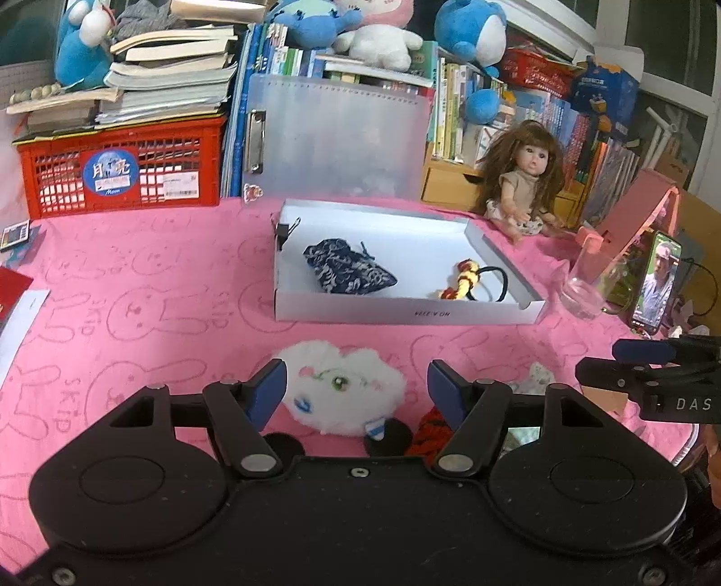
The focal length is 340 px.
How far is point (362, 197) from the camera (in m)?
0.565
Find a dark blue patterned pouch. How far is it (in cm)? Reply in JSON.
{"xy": [347, 273], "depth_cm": 32.0}
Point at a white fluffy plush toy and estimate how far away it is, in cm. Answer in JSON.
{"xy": [347, 392], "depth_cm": 19.8}
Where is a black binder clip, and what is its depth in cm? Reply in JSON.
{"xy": [284, 228], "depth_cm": 37.6}
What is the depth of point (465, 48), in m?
0.505
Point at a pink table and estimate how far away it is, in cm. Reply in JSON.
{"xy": [135, 280], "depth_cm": 30.0}
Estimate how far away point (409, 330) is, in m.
0.315
